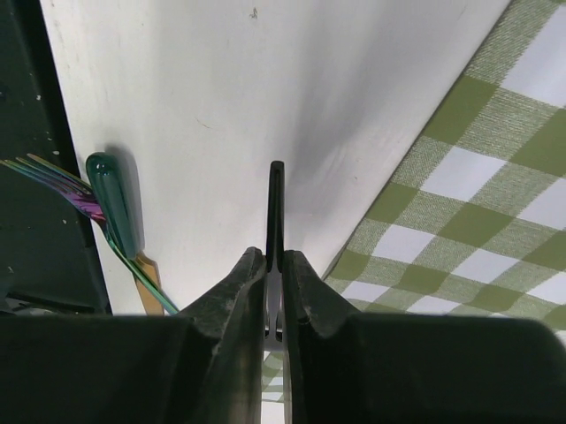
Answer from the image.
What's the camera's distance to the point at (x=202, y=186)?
Approximately 16.9 cm.

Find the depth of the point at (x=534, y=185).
Roughly 14.1 cm.

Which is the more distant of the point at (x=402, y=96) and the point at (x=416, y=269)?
I think the point at (x=416, y=269).

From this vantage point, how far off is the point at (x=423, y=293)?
Depth: 21.0 cm.

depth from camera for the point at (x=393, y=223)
Depth: 16.9 cm.

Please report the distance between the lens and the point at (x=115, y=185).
That's 16.2 cm.

